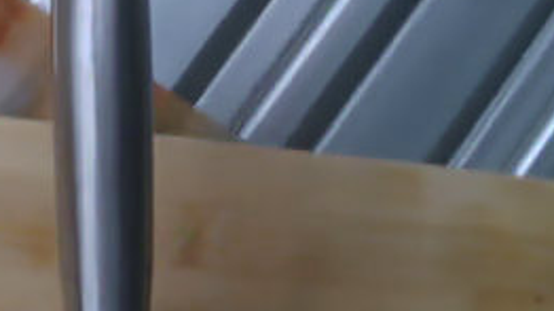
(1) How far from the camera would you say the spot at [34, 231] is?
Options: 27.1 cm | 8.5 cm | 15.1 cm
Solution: 27.1 cm
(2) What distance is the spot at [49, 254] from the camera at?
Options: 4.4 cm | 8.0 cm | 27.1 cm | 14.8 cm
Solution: 27.1 cm
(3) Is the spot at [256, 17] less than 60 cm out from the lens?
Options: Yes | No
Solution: Yes
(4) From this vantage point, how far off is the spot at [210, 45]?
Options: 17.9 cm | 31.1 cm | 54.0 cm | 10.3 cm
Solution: 31.1 cm
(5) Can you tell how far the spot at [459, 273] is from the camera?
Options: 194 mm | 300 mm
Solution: 300 mm
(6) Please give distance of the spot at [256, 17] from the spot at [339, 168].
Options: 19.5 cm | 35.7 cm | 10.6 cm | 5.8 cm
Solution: 5.8 cm
